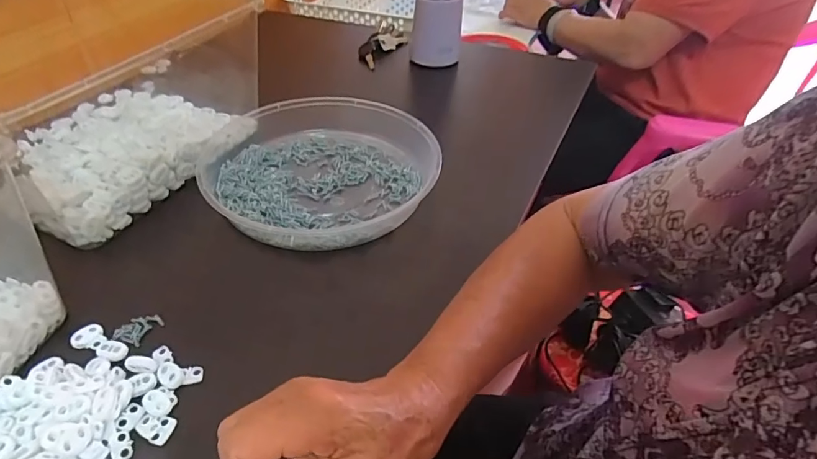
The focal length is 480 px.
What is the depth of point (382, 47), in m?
0.719
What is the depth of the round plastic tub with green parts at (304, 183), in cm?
48.9
